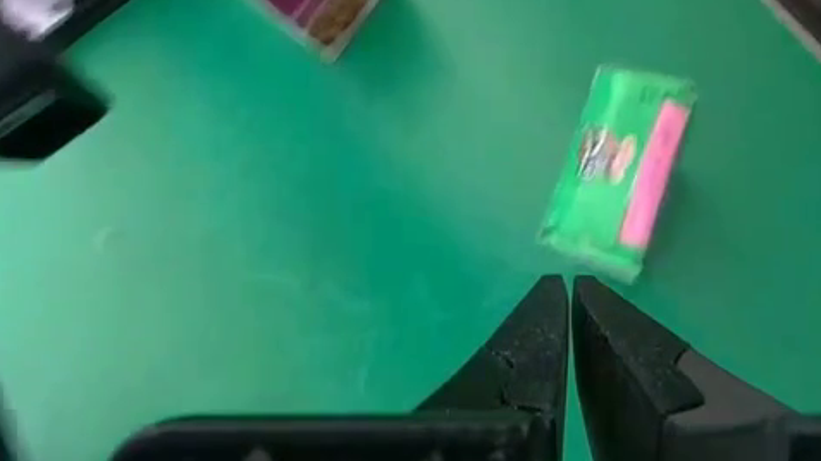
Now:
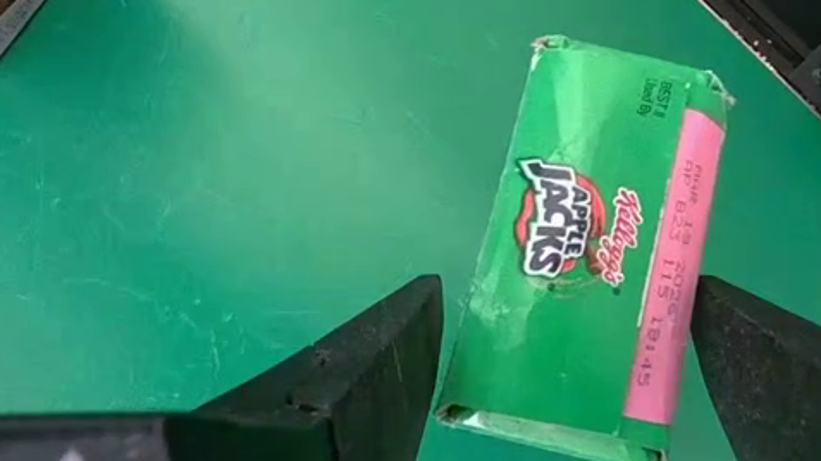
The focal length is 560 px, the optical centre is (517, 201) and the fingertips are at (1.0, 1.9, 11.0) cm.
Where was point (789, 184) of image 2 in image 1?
out of view
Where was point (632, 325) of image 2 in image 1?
[624, 201]
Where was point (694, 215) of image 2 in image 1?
[663, 153]
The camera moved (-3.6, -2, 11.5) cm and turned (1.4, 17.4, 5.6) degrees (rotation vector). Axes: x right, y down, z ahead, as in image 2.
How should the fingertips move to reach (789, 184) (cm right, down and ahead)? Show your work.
Match in image 1: out of view, so can't triangulate
Depth ≈ 23.0 cm
Right of the camera = (x - centre x) · depth / focal length = (789 - 517) · 23.0 / 560 = 11.2 cm
Down from the camera = (y - centre y) · depth / focal length = (184 - 201) · 23.0 / 560 = -0.7 cm
From the fingertips = (right, down, depth) - fingertips = (11.2, -0.7, 23.0) - (1.0, 1.9, 11.0) = (10.2, -2.6, 12.0) cm
Between the fingers? no
